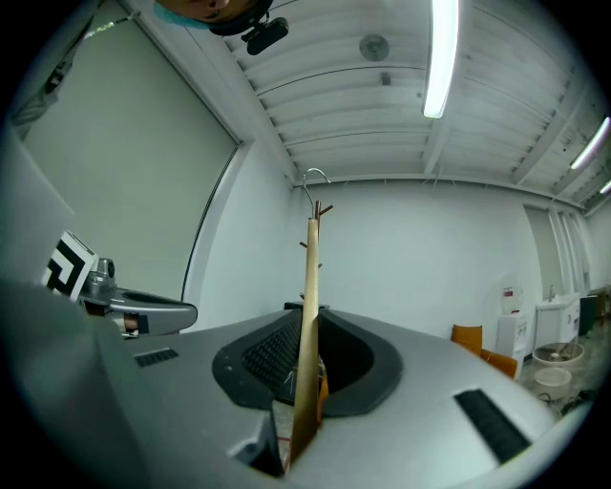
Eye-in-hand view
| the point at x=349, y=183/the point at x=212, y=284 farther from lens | The point at x=349, y=183. |
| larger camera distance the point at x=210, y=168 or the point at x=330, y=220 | The point at x=330, y=220. |
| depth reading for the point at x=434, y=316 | 1.17m. |
